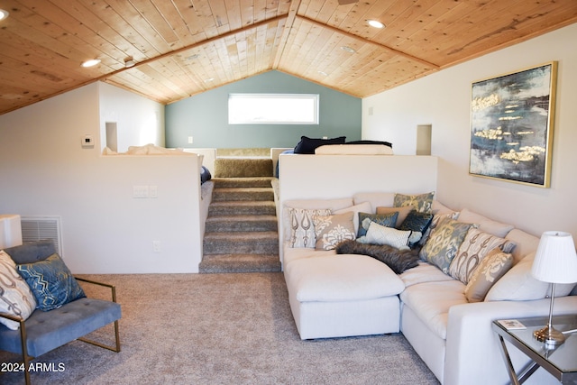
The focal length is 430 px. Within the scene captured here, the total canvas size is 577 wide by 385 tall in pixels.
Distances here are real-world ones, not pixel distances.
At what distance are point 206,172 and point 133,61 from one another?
196cm

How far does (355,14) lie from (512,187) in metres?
1.99

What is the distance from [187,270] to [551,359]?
360 centimetres

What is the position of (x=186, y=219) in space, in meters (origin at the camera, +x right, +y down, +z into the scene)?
(-1.10, 0.29, 4.65)

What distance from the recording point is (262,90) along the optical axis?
25.7ft

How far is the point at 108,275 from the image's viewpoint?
15.0ft

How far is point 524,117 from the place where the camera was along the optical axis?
3.17m

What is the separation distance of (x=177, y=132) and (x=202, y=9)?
4.54m

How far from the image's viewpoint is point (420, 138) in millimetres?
5234

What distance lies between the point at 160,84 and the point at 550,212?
475 cm

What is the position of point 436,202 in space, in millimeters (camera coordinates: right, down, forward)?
(1490, 100, 4336)

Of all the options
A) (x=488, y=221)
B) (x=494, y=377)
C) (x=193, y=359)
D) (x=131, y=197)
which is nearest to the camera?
(x=494, y=377)

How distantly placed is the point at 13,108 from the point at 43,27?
80.1 inches

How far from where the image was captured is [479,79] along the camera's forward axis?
3.80 meters

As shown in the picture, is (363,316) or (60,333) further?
(363,316)

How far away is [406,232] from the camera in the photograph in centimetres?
379

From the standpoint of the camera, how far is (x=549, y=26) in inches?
115

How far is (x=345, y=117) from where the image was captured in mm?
8008

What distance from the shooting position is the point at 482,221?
3432 millimetres

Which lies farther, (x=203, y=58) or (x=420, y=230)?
(x=203, y=58)

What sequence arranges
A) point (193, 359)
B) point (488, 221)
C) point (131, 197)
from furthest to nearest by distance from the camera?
point (131, 197)
point (488, 221)
point (193, 359)

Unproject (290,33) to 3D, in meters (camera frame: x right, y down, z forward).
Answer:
(0.03, -1.94, 5.28)

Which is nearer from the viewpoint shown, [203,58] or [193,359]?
[193,359]
